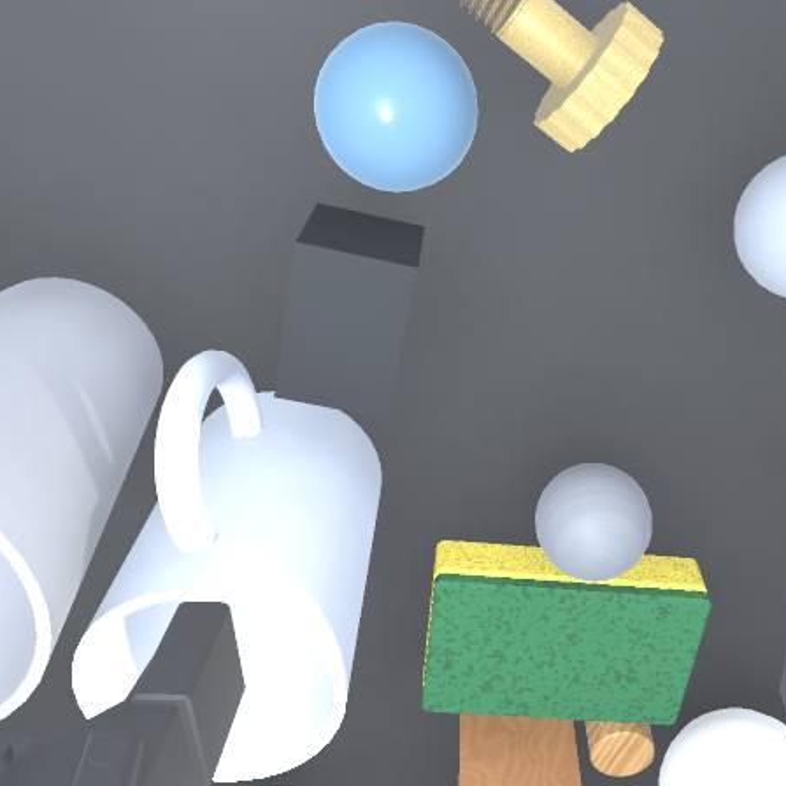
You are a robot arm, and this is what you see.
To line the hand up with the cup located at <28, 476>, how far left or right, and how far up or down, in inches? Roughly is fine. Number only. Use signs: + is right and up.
-4, +0
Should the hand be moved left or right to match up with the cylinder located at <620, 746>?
right
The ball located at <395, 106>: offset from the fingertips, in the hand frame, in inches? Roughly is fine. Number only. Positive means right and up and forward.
-1, +3, +4
